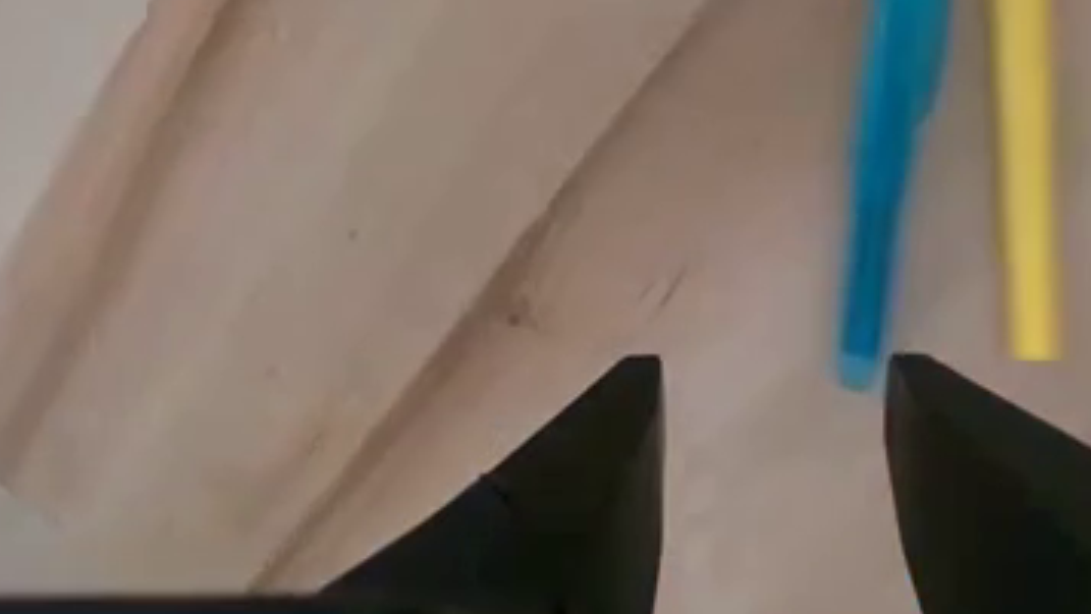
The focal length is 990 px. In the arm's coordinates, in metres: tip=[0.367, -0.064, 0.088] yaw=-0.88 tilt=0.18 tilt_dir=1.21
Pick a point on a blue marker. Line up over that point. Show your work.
Blue marker: pixel (887, 151)
Spot straight below the gripper: (785, 229)
Offset right in the picture ~ 0.020 m
Offset up in the picture ~ 0.017 m
Picture right, in the arm's axes = (cos(yaw), sin(yaw)) = (cos(-0.88), sin(-0.88)) = (0.637, -0.771)
Picture up, in the arm's axes = (-sin(yaw), cos(yaw)) = (0.771, 0.637)
Move = offset right * picture right + offset up * picture up = 0.020 * (0.637, -0.771) + 0.017 * (0.771, 0.637) = (0.026, -0.005) m
New position = tip + move = (0.367, -0.064) + (0.026, -0.005) = (0.393, -0.069) m
Distance to move = sqrt(0.026**2 + (-0.005)**2) = 0.026 m
Already lined up (within 0.02 m)? 0.026 >= 0.02, so no
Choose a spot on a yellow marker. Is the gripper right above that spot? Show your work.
Yellow marker: pixel (1010, 13)
Spot straight below the gripper: (785, 229)
Offset right in the picture ~ 0.042 m
Offset up in the picture ~ 0.044 m
Picture right, in the arm's axes = (cos(yaw), sin(yaw)) = (cos(-0.88), sin(-0.88)) = (0.637, -0.771)
Picture up, in the arm's axes = (-sin(yaw), cos(yaw)) = (0.771, 0.637)
Move = offset right * picture right + offset up * picture up = 0.042 * (0.637, -0.771) + 0.044 * (0.771, 0.637) = (0.061, -0.004) m
New position = tip + move = (0.367, -0.064) + (0.061, -0.004) = (0.428, -0.068) m
Distance to move = sqrt(0.061**2 + (-0.004)**2) = 0.061 m
Lined up (within 0.02 m)? 0.061 >= 0.02, so no
